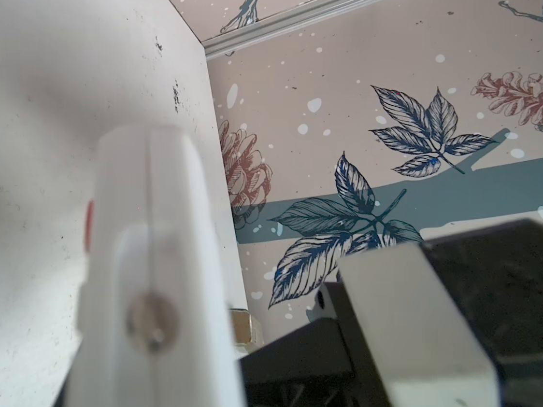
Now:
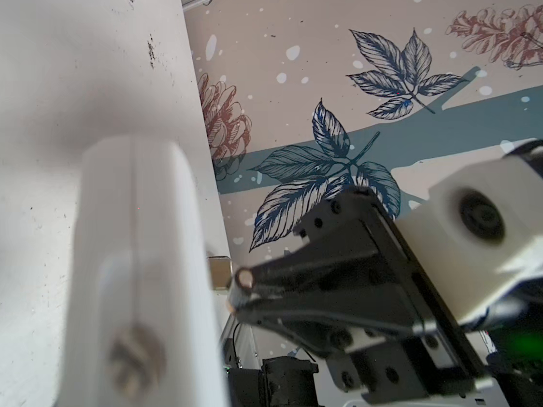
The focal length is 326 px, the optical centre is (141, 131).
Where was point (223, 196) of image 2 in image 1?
[241, 246]
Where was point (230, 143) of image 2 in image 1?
[249, 191]
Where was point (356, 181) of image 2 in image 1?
[382, 239]
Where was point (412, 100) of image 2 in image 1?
[440, 158]
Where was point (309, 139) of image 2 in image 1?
[332, 192]
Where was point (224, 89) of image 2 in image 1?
[244, 136]
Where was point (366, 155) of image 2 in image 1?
[393, 213]
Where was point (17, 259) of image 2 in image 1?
[46, 286]
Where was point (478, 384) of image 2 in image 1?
moved
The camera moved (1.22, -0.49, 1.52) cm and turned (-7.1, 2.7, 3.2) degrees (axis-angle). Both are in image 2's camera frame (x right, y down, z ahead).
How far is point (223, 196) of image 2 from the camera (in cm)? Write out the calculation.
In image 1: (241, 246)
Lens distortion: small, but non-square pixels can throw off triangulation
Depth by eye ≈ 84.2 cm
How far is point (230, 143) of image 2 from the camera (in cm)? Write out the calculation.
In image 1: (249, 191)
Lens distortion: small
With the camera's turn undone = (249, 191) rotated by (7.1, -2.7, -3.2) degrees = (233, 144)
Disparity in x = 233 - 230 = 3 px, too small to triangulate
Depth by eye ≈ 84.1 cm
